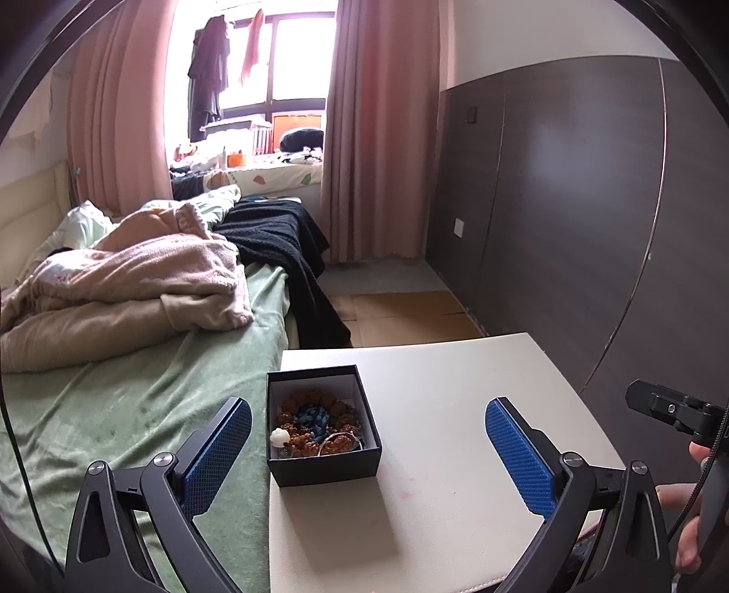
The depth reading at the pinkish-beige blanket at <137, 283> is 39 centimeters.
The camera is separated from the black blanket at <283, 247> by 73 centimeters.
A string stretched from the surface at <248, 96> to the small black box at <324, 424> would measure 275 centimeters.
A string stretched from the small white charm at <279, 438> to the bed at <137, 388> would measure 27 centimeters.
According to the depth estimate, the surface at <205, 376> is 35 centimeters from the camera.
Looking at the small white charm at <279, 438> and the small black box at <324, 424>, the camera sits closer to the small white charm.
